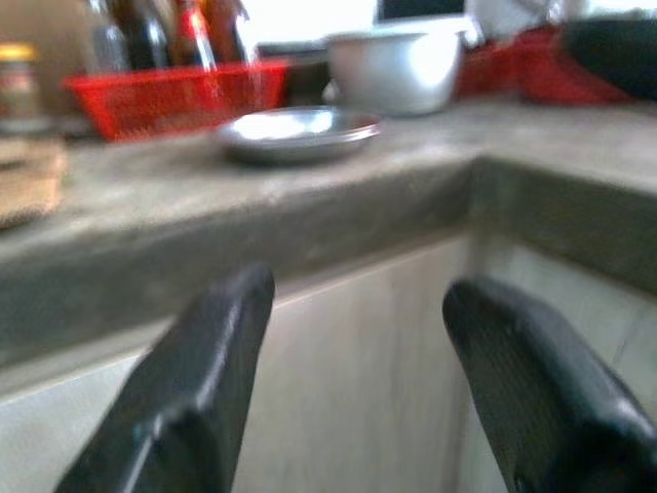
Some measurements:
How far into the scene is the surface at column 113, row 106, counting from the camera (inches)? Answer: Looking through the camera, the surface at column 113, row 106 is about 21.5 inches away.
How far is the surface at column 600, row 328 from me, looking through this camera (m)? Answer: The distance between the lens and the surface at column 600, row 328 is 0.379 metres.
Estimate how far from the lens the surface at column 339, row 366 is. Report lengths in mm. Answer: In this image, the depth of the surface at column 339, row 366 is roughly 441 millimetres.
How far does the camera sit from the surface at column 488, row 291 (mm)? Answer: Along the camera's viewing axis, the surface at column 488, row 291 is 85 millimetres out.
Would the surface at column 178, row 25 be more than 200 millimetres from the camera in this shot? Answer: yes
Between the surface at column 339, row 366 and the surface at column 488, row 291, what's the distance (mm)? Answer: The distance separating the surface at column 339, row 366 and the surface at column 488, row 291 is roughly 376 millimetres.
